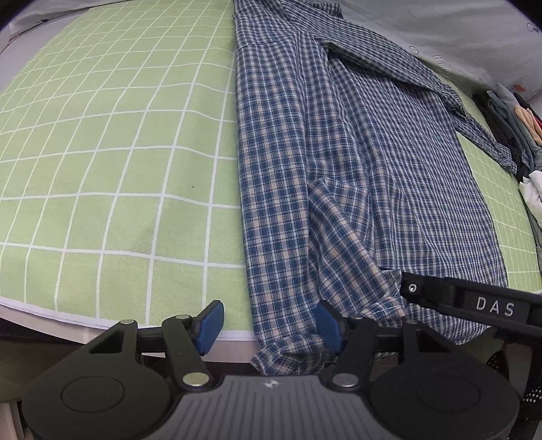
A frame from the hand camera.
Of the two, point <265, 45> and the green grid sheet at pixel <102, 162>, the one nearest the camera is the green grid sheet at pixel <102, 162>.
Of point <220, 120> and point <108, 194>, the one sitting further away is point <220, 120>.
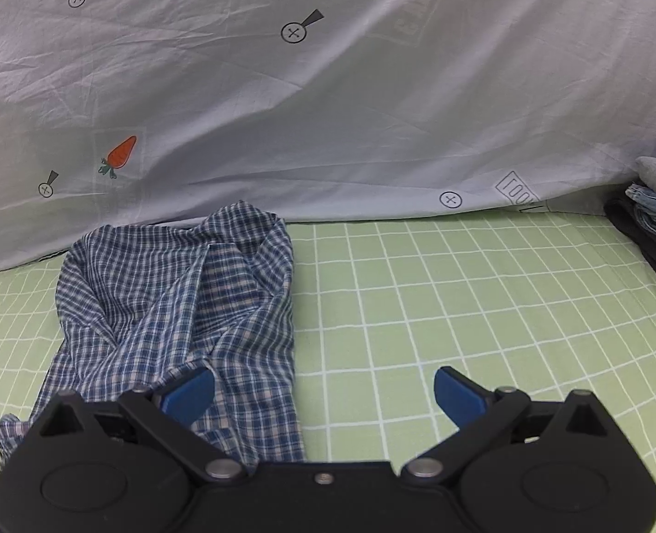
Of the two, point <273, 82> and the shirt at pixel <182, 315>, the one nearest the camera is the shirt at pixel <182, 315>.
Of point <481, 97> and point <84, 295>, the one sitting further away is point <481, 97>.
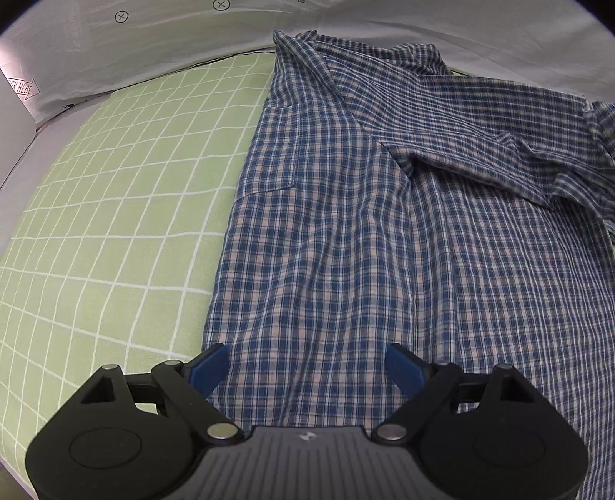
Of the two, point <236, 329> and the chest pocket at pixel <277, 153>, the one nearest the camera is point <236, 329>.
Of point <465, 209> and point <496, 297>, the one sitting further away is point <465, 209>.
